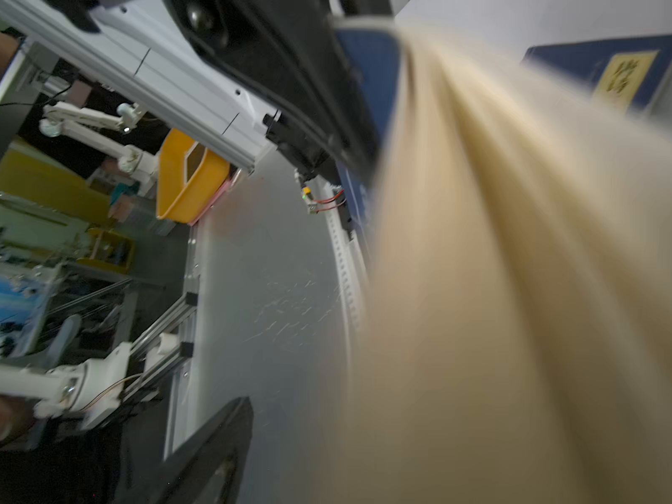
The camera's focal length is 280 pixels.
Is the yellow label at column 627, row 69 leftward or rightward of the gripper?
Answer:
right
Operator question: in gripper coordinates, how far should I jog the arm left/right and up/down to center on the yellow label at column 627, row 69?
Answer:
8.5 inches to the right, 4.4 inches up
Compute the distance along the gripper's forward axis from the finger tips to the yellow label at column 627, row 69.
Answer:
8.9 inches
